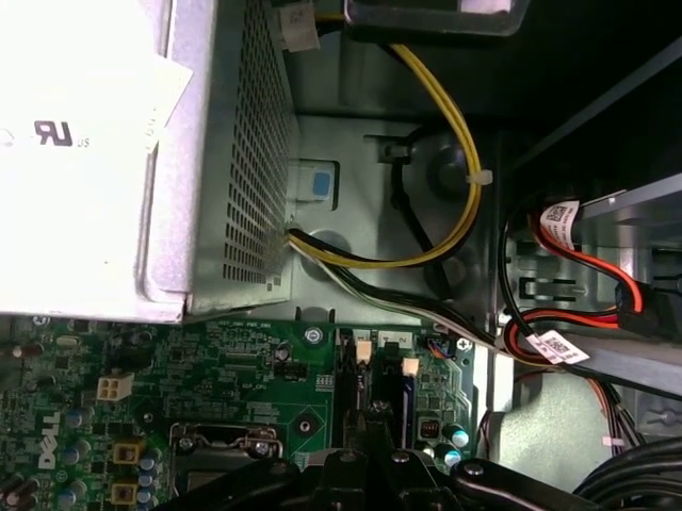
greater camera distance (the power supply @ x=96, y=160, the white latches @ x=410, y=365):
white latches
